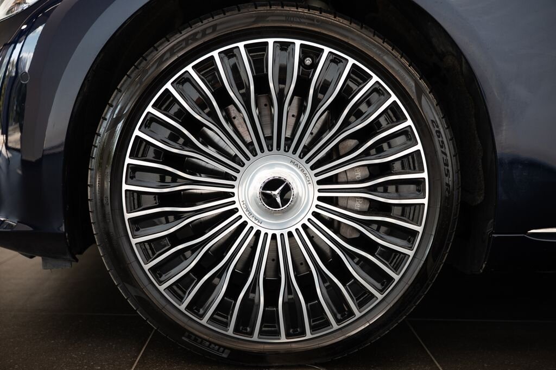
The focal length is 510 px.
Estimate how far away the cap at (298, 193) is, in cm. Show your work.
Endpoints: (237, 190), (314, 190)
Real size ≈ 14.7 cm
Apparent size = 314 - 237 = 77 px
Depth = focal length × real size / apparent size = 510 × 14.7 / 77 = 97.4 cm
